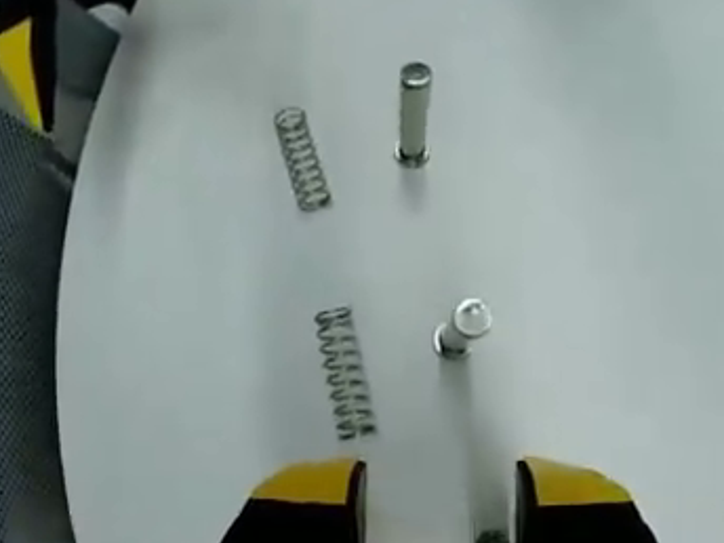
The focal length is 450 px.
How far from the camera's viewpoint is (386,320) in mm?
184

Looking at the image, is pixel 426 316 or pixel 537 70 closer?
pixel 426 316

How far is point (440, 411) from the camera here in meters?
0.171

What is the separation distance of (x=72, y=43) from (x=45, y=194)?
0.107 m

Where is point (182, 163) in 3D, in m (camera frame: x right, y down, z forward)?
(-0.096, -0.056, 0.217)

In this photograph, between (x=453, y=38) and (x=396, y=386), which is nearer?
(x=396, y=386)

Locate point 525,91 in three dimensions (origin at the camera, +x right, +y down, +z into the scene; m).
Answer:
(0.085, -0.097, 0.213)

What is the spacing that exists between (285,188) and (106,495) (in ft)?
0.574

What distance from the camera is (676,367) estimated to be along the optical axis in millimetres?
165

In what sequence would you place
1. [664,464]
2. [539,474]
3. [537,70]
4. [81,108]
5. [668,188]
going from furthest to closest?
[81,108] → [537,70] → [668,188] → [664,464] → [539,474]

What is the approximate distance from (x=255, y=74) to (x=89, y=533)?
0.853 feet

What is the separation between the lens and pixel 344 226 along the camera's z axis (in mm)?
198

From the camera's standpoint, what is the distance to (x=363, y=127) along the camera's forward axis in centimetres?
21.3

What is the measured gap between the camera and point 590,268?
182mm

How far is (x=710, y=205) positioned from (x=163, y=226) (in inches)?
11.33

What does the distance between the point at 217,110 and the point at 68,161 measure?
138 mm

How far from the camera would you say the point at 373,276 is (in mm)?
190

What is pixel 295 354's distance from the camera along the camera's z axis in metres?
0.183

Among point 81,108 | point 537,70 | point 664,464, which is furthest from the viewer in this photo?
point 81,108

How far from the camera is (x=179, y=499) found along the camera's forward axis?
16.8 cm

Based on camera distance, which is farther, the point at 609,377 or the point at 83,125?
the point at 83,125

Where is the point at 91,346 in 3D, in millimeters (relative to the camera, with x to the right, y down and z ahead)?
(-137, 36, 193)

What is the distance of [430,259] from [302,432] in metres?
0.091
